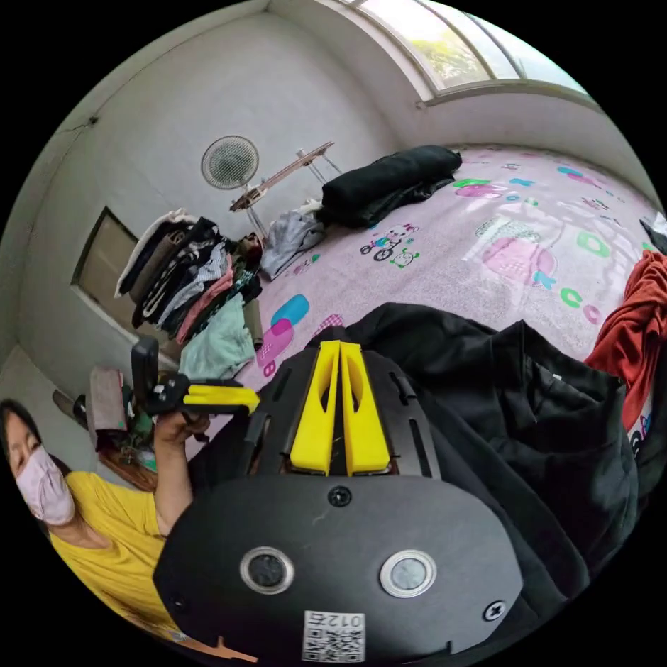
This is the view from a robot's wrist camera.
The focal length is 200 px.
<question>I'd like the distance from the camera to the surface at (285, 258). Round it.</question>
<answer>Around 0.84 meters.</answer>
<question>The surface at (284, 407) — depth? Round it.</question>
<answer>It's roughly 0.07 meters from the lens.</answer>
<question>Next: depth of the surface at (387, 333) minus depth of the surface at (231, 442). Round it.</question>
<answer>Just about -0.05 meters.</answer>
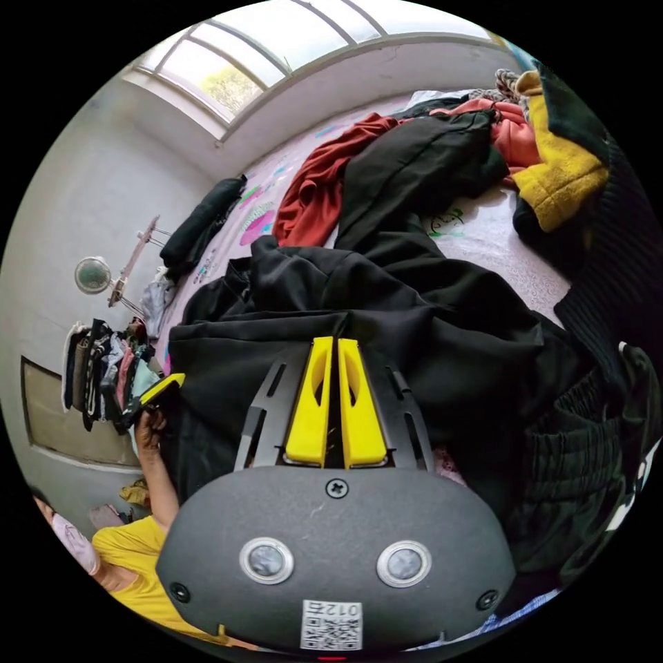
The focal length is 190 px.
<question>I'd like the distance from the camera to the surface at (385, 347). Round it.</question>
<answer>Around 0.14 meters.</answer>
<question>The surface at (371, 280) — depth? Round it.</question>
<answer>It's roughly 0.18 meters from the lens.</answer>
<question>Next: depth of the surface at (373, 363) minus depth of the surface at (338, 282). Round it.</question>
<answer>Just about -0.10 meters.</answer>
